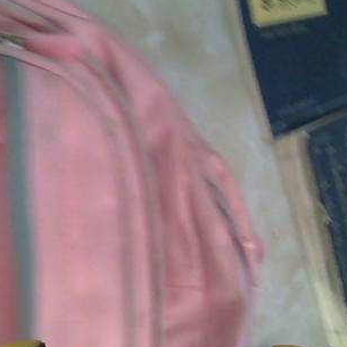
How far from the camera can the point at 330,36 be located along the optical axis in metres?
0.404

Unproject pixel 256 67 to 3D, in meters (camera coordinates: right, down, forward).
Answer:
(0.062, -0.079, 0.347)

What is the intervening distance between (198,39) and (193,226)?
0.510 feet

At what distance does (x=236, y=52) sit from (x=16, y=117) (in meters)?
0.217

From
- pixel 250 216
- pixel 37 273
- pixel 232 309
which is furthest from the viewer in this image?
pixel 250 216

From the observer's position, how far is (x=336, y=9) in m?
0.411

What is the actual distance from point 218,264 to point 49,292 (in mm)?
95

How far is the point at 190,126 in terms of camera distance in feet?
0.820

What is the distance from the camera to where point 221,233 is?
231 mm

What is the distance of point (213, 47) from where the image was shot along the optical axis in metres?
0.335

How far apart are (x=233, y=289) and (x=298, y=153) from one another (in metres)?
0.159

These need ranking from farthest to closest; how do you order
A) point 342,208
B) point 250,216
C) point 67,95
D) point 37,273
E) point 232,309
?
point 342,208 > point 250,216 > point 232,309 > point 67,95 > point 37,273

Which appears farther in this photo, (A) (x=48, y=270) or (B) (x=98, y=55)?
(B) (x=98, y=55)

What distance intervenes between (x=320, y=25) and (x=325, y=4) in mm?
23

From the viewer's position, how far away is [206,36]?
0.332m

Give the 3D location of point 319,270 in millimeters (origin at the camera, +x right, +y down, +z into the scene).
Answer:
(120, 80, 370)

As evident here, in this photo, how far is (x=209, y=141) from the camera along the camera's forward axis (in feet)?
1.065

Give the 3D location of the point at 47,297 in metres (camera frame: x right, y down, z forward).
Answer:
(-0.048, 0.048, 0.167)

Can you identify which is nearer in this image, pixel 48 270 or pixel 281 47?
pixel 48 270

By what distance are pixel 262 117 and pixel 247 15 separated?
0.252 feet

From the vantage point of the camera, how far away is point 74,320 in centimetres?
17.2

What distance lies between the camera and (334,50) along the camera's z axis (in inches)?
15.98

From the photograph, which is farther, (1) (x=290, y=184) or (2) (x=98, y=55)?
(1) (x=290, y=184)
